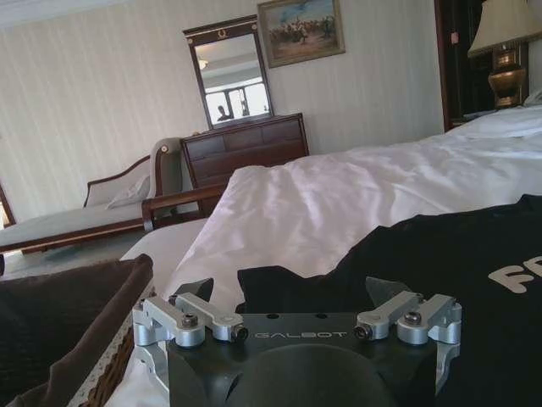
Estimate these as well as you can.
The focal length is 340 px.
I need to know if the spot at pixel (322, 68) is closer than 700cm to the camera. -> yep
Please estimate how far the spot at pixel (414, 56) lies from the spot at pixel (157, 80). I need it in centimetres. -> They're about 258.3cm apart.
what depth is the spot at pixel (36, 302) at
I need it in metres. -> 0.518m, roughly.
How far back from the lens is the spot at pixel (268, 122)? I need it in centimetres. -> It's roughly 297.8cm from the lens.
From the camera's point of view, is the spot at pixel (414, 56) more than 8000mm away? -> nope
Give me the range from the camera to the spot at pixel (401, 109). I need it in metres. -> About 3.465m.
